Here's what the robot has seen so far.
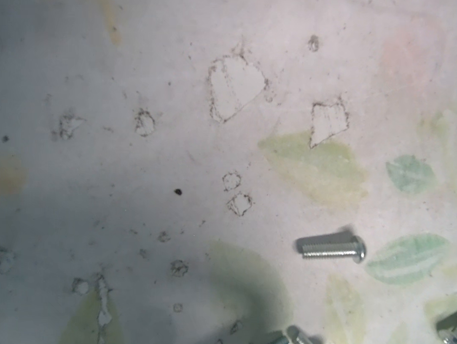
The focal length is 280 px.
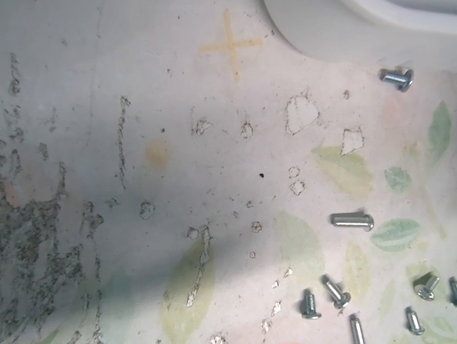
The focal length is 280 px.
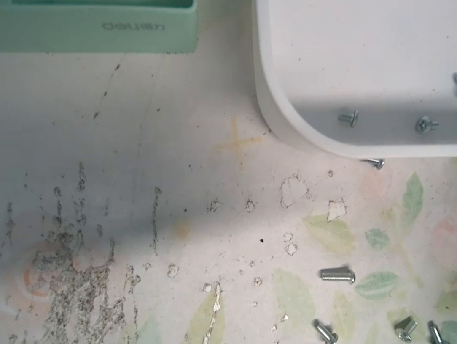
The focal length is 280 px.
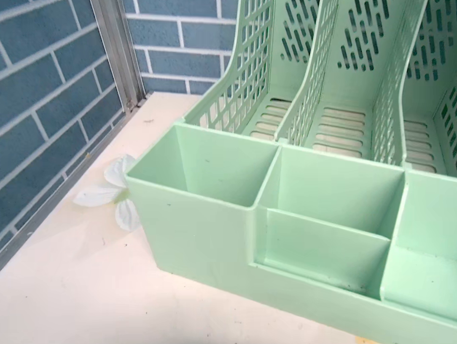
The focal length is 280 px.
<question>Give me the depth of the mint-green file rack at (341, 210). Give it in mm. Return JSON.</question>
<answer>{"answer_mm": 202}</answer>
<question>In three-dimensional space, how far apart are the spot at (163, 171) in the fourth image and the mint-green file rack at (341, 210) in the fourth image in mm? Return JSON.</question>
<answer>{"answer_mm": 135}</answer>
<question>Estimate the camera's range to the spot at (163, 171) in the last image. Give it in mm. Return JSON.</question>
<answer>{"answer_mm": 220}</answer>
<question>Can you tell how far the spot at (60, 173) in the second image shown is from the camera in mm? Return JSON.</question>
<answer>{"answer_mm": 140}</answer>
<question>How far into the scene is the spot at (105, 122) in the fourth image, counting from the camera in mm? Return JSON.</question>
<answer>{"answer_mm": 479}</answer>
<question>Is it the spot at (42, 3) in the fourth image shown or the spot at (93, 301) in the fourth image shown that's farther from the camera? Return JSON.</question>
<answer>{"answer": "spot at (42, 3) in the fourth image shown"}</answer>
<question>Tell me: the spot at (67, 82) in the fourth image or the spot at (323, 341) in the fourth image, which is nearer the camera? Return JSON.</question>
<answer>{"answer": "spot at (323, 341) in the fourth image"}</answer>
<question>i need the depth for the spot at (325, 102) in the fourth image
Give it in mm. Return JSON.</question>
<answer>{"answer_mm": 422}</answer>
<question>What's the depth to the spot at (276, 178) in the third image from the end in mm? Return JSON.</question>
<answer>{"answer_mm": 156}</answer>
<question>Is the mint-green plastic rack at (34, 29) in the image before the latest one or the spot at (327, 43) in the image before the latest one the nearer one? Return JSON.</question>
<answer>{"answer": "mint-green plastic rack at (34, 29) in the image before the latest one"}</answer>
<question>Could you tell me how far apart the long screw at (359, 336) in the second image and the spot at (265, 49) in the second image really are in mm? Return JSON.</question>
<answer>{"answer_mm": 167}</answer>
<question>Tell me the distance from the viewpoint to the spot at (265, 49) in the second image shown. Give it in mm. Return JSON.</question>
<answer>{"answer_mm": 153}</answer>
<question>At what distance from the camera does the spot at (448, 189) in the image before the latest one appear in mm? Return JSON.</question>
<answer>{"answer_mm": 208}</answer>
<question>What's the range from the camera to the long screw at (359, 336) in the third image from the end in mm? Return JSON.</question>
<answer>{"answer_mm": 162}</answer>
